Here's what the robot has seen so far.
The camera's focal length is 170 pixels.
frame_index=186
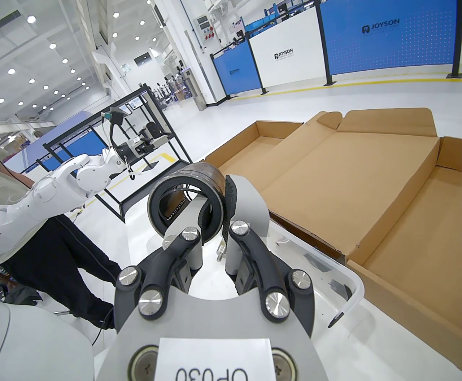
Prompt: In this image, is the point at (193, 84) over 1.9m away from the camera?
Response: yes

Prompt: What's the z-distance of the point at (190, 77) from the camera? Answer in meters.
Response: 4.12m

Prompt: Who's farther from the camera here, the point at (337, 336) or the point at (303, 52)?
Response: the point at (303, 52)

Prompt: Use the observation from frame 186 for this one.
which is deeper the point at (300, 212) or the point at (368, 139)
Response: the point at (368, 139)

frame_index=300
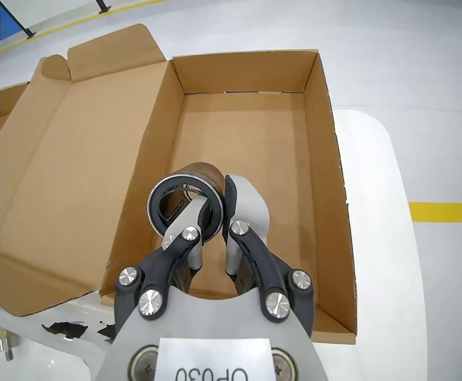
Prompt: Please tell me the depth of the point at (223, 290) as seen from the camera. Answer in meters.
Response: 0.20m

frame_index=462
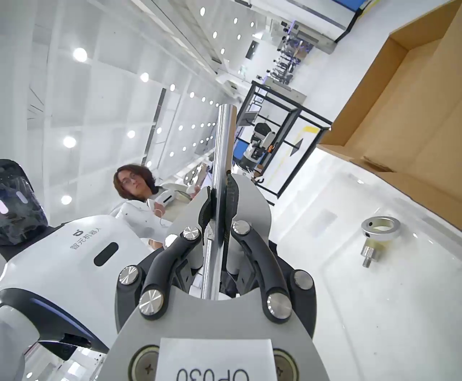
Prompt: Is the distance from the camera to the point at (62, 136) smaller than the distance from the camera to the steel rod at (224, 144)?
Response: no

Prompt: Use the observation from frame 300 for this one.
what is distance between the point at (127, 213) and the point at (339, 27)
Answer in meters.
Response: 2.01m

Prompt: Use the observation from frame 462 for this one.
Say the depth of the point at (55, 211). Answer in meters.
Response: 3.42m

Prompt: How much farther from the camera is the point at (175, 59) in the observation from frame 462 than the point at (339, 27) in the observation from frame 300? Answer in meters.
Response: 3.04m

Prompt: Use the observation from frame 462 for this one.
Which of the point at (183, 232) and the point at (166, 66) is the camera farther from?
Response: the point at (166, 66)

